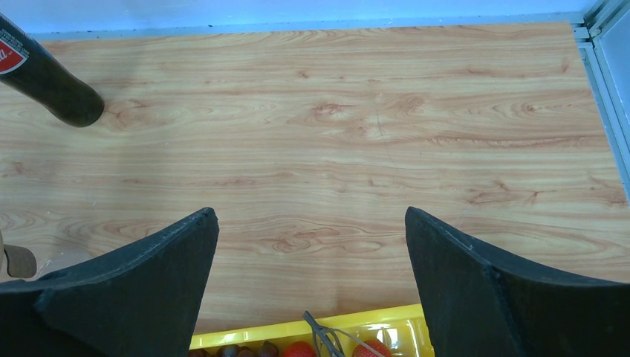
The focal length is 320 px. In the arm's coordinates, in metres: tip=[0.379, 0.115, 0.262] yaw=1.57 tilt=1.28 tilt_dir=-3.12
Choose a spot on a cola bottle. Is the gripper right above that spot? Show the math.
Cola bottle: pixel (33, 74)
Where the gripper would land: (325, 273)
Offset right in the image ≈ -0.342 m
Offset up in the image ≈ 0.221 m
Image right, in the arm's axes = (cos(yaw), sin(yaw)) = (cos(1.57), sin(1.57)) = (0.001, 1.000)
Image up, in the arm's axes = (-sin(yaw), cos(yaw)) = (-1.000, 0.001)
Move = offset right * image right + offset up * image up = -0.342 * (0.001, 1.000) + 0.221 * (-1.000, 0.001) = (-0.221, -0.342) m
Target = tip + move = (0.379, 0.115) + (-0.221, -0.342) = (0.158, -0.227) m
Distance to move = sqrt((-0.221)^2 + (-0.342)^2) = 0.407 m
Lined up (within 0.02 m)? 0.407 >= 0.02, so no
